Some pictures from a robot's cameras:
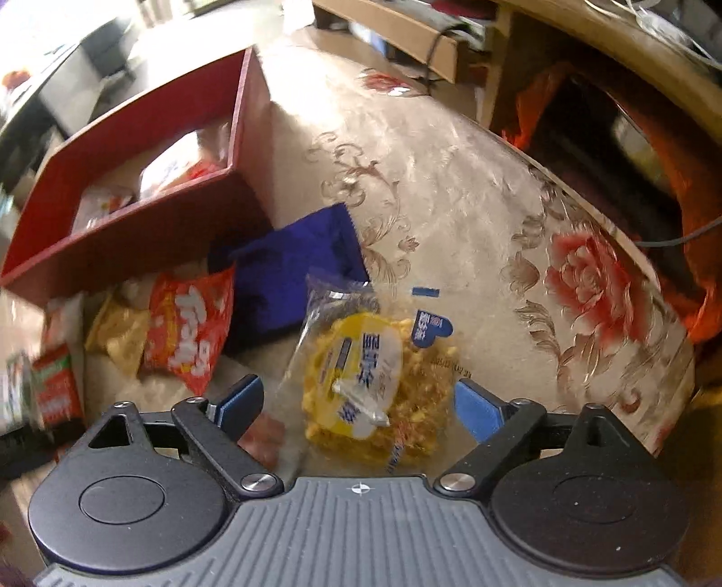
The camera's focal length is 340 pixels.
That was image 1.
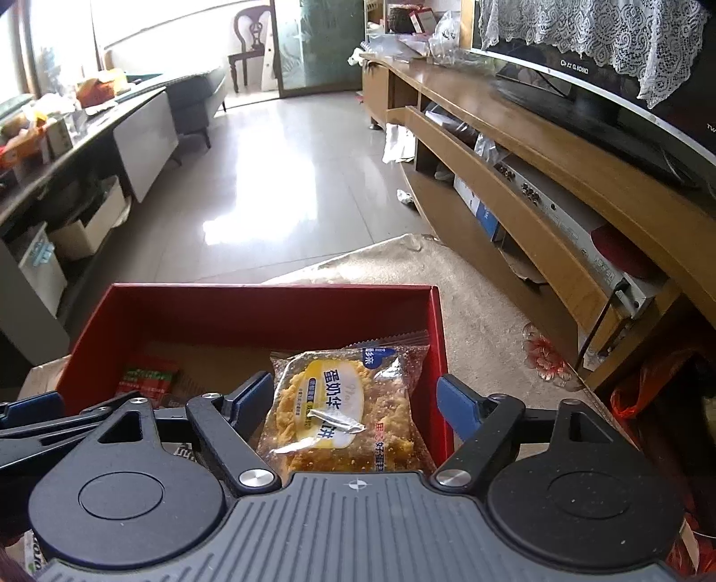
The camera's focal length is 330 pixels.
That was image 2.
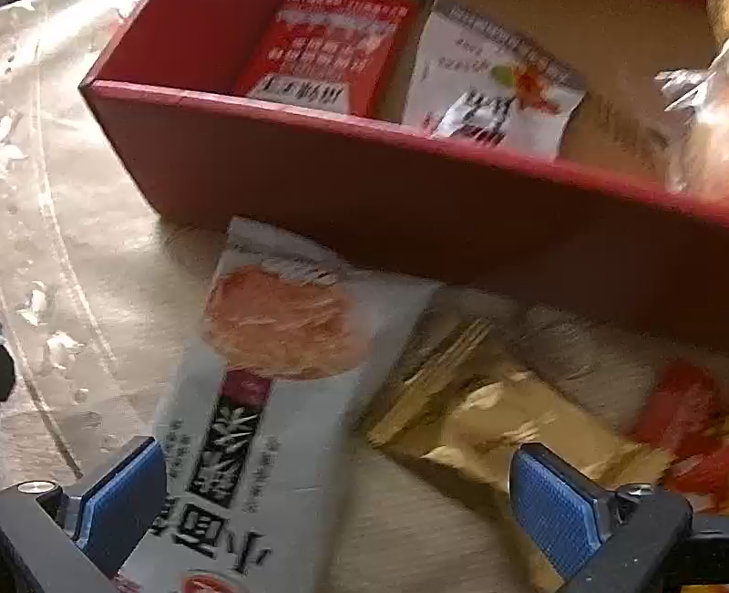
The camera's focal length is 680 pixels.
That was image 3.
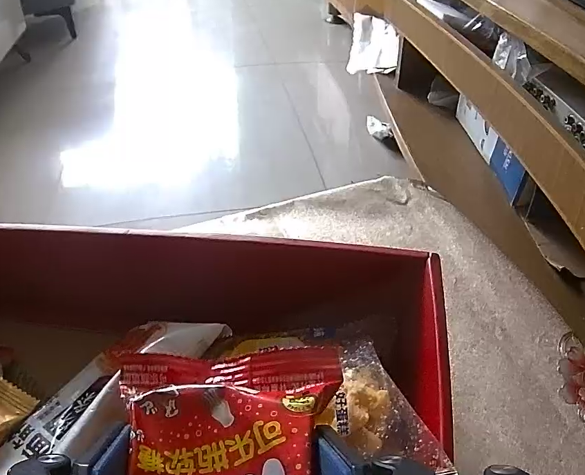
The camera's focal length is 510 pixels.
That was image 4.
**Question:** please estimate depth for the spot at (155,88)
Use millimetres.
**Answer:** 1132 mm

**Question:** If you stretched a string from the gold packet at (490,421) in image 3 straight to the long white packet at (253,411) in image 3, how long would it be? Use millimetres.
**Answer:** 65 mm

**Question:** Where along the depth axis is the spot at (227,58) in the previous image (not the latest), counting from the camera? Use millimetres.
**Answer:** 241 mm

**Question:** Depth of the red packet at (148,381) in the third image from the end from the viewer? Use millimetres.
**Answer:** 238 mm

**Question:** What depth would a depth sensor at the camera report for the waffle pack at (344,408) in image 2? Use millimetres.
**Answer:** 163 mm

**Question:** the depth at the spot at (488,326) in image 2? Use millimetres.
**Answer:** 278 mm

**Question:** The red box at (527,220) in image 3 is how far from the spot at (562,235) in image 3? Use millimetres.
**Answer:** 10 mm

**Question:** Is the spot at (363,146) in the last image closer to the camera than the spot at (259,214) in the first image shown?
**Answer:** No

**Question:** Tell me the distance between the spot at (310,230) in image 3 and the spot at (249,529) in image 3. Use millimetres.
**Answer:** 90 mm

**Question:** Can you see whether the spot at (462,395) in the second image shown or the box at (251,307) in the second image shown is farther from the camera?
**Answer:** The box at (251,307) in the second image shown

